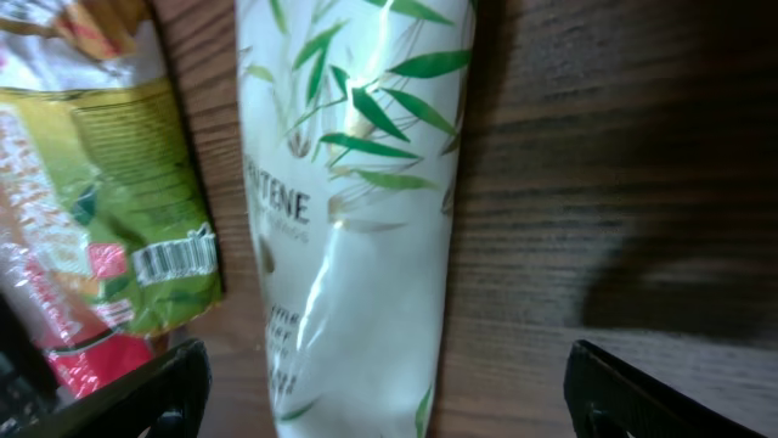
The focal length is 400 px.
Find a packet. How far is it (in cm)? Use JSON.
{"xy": [353, 65], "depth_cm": 6.2}
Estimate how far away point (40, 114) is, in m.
0.118
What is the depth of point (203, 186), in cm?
16.3
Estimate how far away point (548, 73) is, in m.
0.082
